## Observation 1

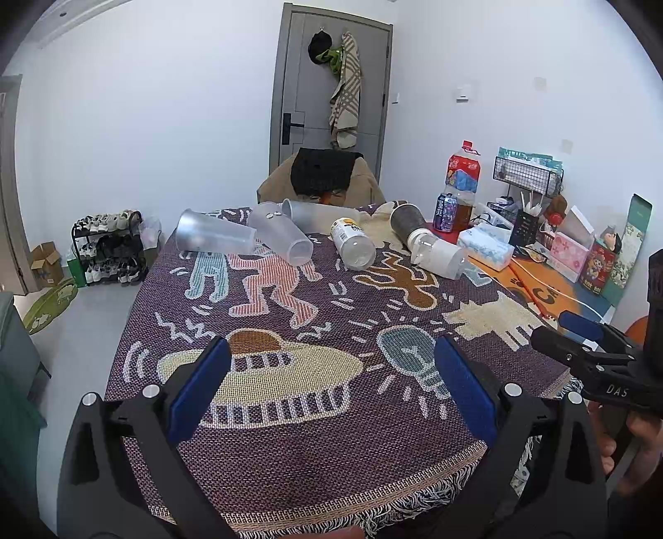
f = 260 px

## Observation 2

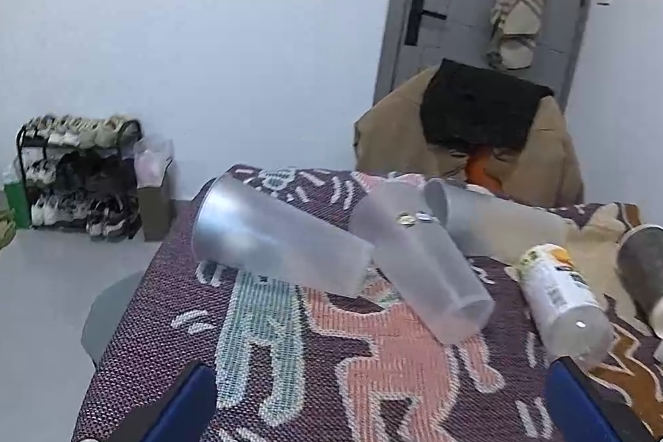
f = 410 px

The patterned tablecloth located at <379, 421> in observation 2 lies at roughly 26.5 cm from the camera.
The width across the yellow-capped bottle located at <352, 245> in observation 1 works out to 6.1 cm.
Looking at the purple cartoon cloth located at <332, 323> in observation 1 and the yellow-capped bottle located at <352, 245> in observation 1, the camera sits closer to the purple cartoon cloth.
